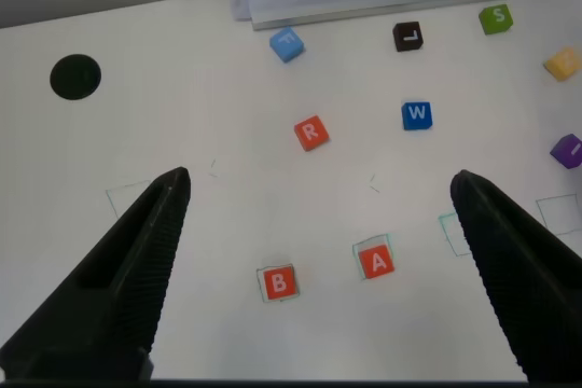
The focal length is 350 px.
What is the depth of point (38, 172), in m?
0.389
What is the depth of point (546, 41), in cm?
45.1
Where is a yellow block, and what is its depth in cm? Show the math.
Position in the image: (563, 63)
Edge pixels: (556, 52), (574, 75)
Size in pixels = √((574 − 556)² + (75 − 52)²) = 29 px
True size ≈ 3.6 cm
Distance from the camera = focal length × true size / size in pixels = 350 × 3.6 / 29 = 43.4 cm
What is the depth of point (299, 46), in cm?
41.3
